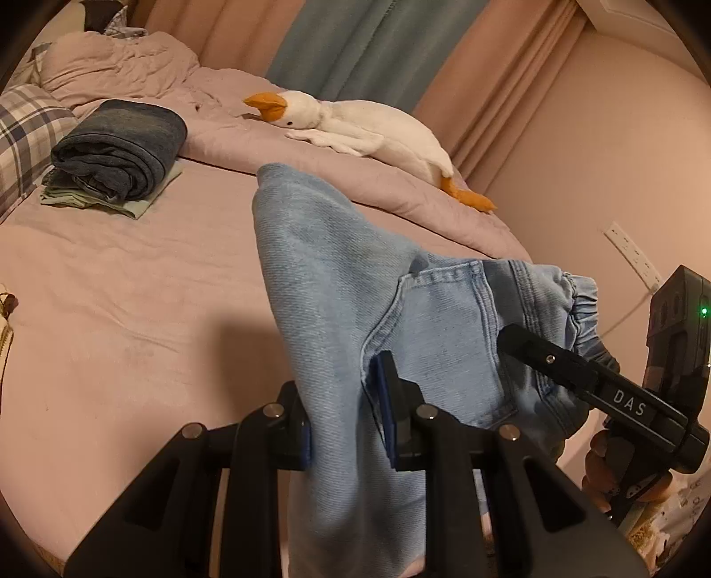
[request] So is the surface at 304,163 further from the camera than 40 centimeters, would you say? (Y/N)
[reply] Y.
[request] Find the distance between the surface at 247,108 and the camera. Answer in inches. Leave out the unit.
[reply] 24.6
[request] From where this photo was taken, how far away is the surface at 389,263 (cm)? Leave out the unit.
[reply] 13.4
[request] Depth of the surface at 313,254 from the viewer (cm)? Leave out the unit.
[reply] 10.2
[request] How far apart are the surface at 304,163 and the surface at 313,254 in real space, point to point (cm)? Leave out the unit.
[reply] 50.4
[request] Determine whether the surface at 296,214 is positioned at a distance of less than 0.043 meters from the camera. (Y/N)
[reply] N.
